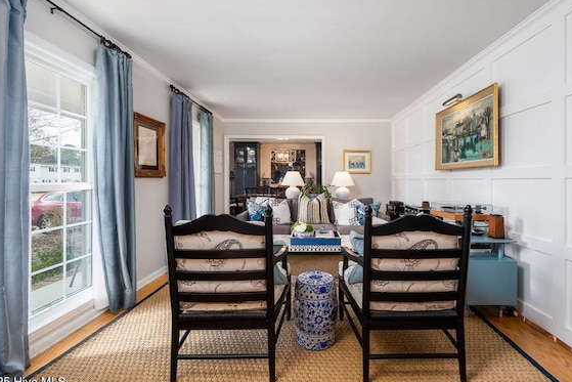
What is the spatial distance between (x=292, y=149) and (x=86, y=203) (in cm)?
695

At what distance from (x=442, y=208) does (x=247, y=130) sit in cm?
413

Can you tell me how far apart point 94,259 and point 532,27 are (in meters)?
4.10

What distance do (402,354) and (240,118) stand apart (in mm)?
5071

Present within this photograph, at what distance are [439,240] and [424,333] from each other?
1.03 m

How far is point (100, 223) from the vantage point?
2.33 m

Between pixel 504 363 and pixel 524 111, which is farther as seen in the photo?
pixel 524 111

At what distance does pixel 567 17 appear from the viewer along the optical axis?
174 cm

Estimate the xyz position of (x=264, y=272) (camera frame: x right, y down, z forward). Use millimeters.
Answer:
(-114, 450, 1510)

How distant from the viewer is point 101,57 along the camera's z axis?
2.26 m

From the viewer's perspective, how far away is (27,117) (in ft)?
5.49

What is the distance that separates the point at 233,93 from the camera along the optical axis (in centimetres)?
404

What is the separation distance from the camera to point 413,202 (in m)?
4.50

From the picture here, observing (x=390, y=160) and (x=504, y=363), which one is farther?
(x=390, y=160)

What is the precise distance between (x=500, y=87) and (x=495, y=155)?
639 mm

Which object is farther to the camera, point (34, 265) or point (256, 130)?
point (256, 130)

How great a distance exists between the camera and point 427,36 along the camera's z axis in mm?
2294

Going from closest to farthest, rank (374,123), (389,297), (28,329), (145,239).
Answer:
(389,297)
(28,329)
(145,239)
(374,123)

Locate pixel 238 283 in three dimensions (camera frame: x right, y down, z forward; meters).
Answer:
(-0.26, 0.51, 1.54)

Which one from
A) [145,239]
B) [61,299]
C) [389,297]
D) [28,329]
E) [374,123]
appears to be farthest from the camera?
[374,123]

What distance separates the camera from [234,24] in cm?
216

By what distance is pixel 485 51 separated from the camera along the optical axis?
252 cm

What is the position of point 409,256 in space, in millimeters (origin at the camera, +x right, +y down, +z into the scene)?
(667, 349, 1424)
